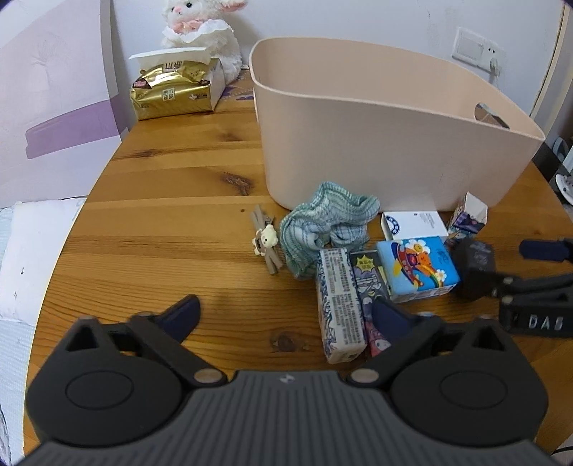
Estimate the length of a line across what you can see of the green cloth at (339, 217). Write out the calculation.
Real size ≈ 7.1 cm
Edge pixels: (283, 251), (375, 196)
Apparent size = √((375 - 283)² + (251 - 196)²) = 107 px
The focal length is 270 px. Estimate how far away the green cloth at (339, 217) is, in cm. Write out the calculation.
Distance = focal length × real size / apparent size = 270 × 7.1 / 107 = 17.9 cm
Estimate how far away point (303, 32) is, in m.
0.449
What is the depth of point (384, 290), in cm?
17.2
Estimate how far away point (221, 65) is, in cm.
38.0
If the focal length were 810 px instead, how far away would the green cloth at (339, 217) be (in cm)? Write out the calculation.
Distance = focal length × real size / apparent size = 810 × 7.1 / 107 = 53.7 cm
